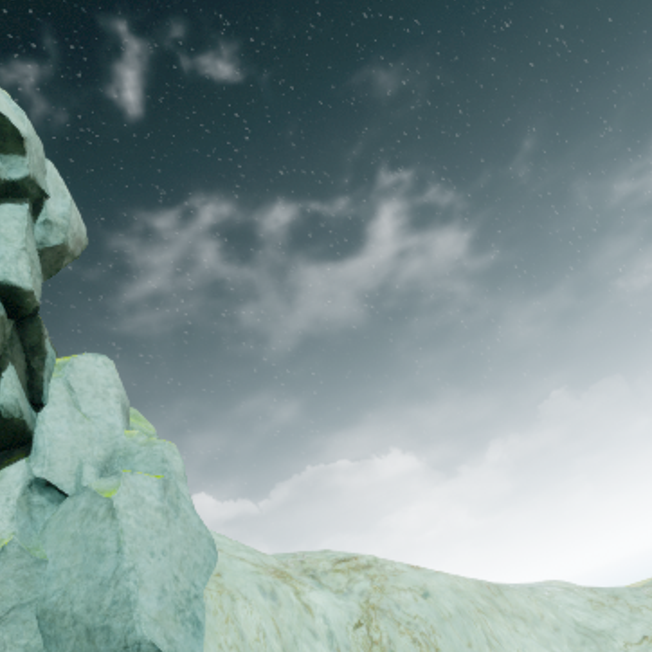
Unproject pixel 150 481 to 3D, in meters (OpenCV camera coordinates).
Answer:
(-5.26, 4.74, 16.77)

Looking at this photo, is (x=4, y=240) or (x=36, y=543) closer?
(x=36, y=543)

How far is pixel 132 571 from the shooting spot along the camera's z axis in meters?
14.4

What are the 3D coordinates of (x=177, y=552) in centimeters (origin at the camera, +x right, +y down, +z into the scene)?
(-432, 662, 1600)

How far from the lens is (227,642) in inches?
590

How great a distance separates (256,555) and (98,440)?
6474 mm

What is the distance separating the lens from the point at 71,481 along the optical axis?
1698cm

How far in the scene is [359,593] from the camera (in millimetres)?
17050

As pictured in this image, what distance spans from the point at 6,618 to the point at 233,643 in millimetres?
5956

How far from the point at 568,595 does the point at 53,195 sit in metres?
22.1

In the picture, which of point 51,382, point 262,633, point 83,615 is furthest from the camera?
point 51,382

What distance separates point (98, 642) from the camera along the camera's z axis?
1396cm

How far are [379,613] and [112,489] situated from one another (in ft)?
28.1

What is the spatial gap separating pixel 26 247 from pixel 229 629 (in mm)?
12565

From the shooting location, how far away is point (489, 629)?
1606 centimetres

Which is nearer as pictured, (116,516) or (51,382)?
(116,516)

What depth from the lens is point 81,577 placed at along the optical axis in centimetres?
1468

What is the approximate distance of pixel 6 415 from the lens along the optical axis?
16.1m

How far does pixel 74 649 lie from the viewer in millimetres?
14141

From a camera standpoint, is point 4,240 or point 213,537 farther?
point 213,537

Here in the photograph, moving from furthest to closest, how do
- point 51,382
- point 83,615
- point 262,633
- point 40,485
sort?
1. point 51,382
2. point 40,485
3. point 262,633
4. point 83,615

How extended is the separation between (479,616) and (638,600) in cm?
587

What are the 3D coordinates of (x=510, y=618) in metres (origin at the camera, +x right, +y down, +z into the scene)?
(5.71, 9.11, 16.76)
